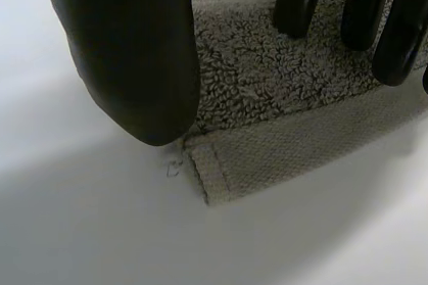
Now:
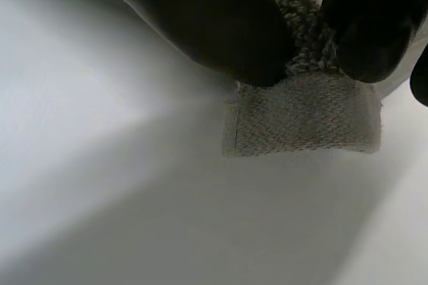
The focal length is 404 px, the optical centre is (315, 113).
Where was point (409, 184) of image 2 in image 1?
out of view
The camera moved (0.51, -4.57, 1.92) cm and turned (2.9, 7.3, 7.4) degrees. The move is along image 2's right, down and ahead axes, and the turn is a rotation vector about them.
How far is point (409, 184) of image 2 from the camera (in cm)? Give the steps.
In image 1: out of view, so can't triangulate
Depth by eye ≈ 19.5 cm
